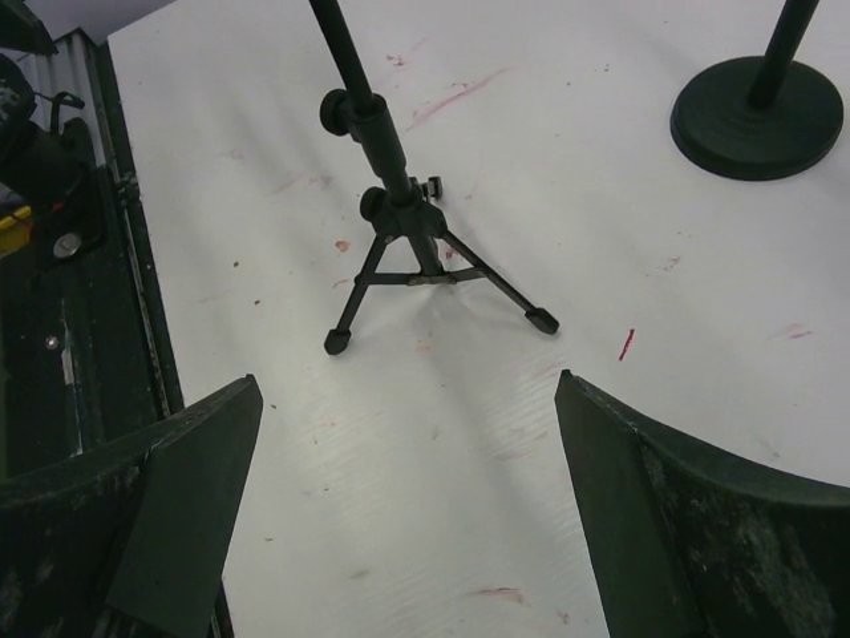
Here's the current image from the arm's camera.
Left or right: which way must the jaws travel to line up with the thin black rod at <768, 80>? I'm going with right.
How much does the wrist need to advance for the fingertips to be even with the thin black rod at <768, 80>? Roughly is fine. Roughly 11 in.
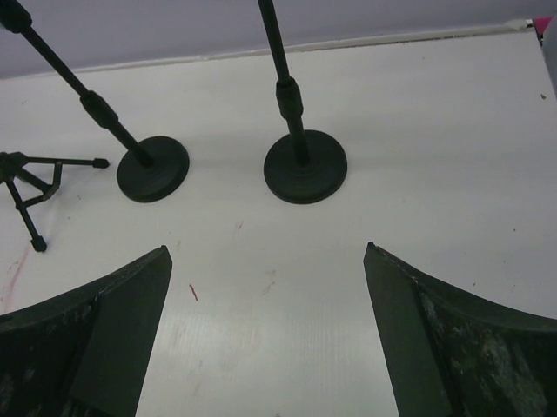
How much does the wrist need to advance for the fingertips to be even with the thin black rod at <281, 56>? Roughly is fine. Roughly 8 in.
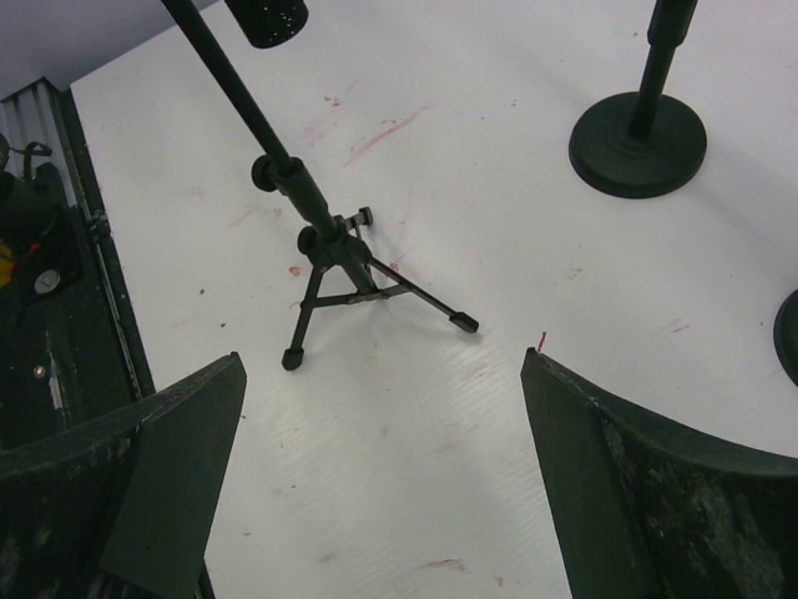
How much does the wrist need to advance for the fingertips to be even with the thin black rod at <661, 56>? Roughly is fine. Roughly 11 in.
